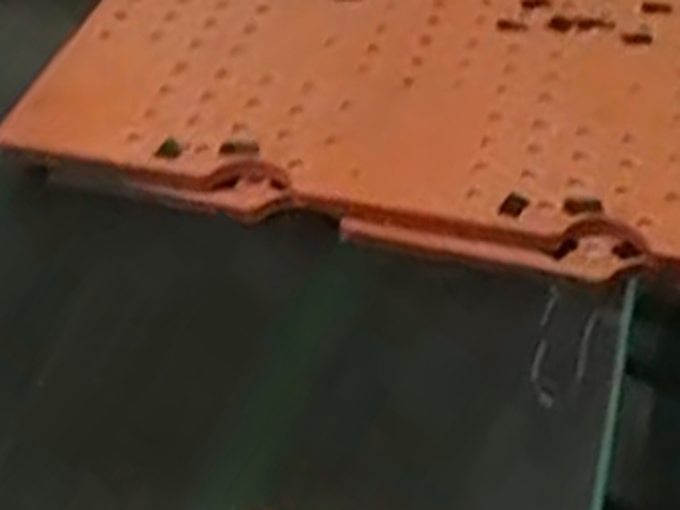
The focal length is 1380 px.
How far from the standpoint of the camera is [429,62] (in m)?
0.60

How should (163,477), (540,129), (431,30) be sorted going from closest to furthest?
(163,477), (540,129), (431,30)

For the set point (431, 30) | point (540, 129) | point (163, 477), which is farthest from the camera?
point (431, 30)

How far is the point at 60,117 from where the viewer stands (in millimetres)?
557

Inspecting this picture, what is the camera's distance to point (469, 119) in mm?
569

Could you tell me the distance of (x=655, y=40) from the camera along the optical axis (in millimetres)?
614

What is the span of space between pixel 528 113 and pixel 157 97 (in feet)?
0.50

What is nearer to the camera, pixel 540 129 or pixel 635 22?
pixel 540 129

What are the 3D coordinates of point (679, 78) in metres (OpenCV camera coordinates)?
(0.147, -0.077, 0.591)

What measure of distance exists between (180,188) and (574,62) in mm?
184

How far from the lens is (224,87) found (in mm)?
575

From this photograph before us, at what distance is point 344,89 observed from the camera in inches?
22.70

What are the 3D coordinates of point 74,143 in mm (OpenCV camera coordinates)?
(-103, -43, 544)

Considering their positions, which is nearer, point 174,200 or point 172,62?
point 174,200

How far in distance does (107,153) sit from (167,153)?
0.074ft

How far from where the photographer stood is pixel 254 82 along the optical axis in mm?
577

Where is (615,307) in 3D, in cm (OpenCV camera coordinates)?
(10.2, 1.9, 50.7)

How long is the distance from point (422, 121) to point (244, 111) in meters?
0.07

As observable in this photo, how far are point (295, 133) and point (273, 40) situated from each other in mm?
72

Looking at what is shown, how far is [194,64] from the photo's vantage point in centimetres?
59.1

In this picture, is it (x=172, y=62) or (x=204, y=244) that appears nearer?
(x=204, y=244)

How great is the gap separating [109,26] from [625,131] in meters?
0.23

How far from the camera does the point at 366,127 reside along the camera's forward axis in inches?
21.80
